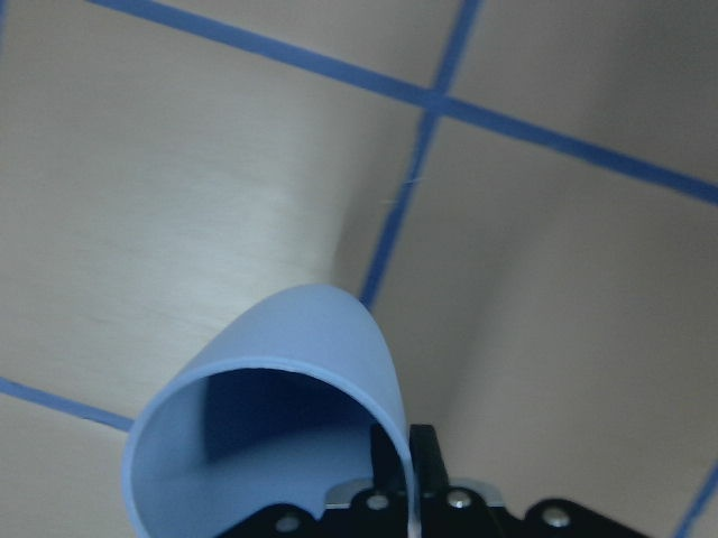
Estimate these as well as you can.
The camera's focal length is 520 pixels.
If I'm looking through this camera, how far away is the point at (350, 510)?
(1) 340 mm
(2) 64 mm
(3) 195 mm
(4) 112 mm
(4)
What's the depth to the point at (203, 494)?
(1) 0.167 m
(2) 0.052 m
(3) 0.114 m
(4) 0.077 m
(1)
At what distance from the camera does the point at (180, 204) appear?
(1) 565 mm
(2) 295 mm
(2)
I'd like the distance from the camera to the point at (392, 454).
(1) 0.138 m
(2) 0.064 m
(1)
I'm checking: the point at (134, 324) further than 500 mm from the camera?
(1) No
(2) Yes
(1)
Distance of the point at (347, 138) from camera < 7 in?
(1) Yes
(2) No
(2)
